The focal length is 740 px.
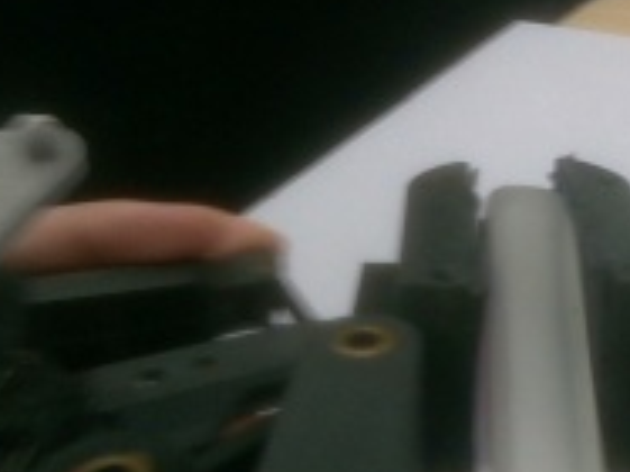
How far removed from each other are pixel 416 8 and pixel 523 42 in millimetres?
835

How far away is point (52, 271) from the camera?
158 mm

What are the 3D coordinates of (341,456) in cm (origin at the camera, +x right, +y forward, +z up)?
(0.2, 5.7, -1.6)

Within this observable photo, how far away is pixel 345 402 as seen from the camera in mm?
62

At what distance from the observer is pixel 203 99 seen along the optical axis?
1074 millimetres

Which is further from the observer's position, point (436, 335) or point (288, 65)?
point (288, 65)

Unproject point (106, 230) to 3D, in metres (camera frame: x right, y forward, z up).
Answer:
(-0.041, 0.158, 0.001)

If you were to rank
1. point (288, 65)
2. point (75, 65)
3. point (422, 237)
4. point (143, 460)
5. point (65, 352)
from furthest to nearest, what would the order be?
point (288, 65) → point (75, 65) → point (65, 352) → point (422, 237) → point (143, 460)

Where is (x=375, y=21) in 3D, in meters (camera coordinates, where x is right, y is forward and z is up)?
(0.106, 1.259, 0.374)

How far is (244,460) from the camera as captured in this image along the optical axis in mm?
69

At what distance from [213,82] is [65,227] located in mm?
955

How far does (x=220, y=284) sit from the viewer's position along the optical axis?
0.163 metres

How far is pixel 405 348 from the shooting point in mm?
69

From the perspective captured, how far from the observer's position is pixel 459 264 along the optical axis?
0.079 meters

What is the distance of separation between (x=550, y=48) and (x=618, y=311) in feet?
1.548

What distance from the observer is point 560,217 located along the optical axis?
0.090 m

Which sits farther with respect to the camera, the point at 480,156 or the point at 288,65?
the point at 288,65

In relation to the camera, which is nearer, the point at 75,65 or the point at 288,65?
the point at 75,65

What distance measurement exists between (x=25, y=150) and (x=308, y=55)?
3.638 feet

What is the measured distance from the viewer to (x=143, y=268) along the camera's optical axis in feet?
0.531

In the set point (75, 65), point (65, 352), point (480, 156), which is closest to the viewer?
point (65, 352)

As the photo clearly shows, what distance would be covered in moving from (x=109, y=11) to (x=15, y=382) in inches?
35.61

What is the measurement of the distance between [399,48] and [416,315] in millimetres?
1283
